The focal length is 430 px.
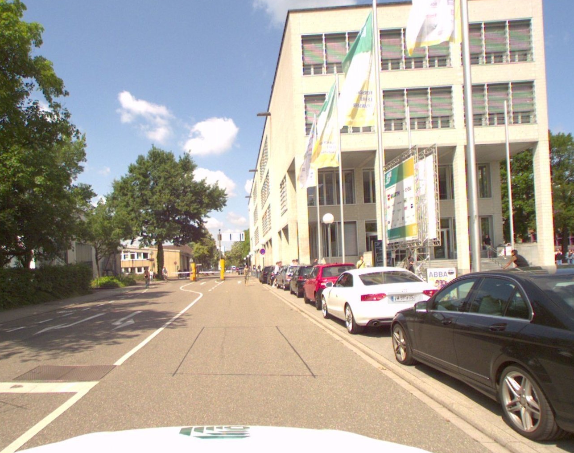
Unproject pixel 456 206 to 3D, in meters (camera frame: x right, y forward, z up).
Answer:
(11.29, 32.81, 1.22)

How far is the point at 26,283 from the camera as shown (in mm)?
18822

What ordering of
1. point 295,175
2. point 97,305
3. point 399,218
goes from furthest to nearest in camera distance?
point 295,175, point 97,305, point 399,218

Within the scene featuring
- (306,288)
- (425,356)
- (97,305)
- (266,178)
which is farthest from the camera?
(266,178)

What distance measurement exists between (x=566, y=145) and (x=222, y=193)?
45.7 m

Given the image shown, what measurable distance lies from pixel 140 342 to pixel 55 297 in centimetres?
1663

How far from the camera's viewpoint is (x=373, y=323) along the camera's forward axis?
9.07 metres

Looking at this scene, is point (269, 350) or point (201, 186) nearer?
point (269, 350)

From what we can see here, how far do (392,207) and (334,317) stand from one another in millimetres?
7929

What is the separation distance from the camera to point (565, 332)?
12.1ft

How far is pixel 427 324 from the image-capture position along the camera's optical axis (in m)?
5.85

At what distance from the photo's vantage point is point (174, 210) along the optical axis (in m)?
56.4

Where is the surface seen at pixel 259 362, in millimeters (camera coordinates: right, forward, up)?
(-487, 6924, -2186)

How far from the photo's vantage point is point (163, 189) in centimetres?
5475

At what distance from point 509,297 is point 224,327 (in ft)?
25.3

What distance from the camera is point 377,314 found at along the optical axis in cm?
860

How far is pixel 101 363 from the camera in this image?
6.66 metres

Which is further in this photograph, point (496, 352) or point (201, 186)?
point (201, 186)

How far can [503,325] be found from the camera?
441 cm

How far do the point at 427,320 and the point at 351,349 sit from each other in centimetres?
267

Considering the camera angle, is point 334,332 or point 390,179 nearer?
point 334,332

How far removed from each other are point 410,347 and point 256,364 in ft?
7.52

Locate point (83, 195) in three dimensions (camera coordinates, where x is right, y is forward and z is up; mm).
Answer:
(-14957, 29693, 2355)
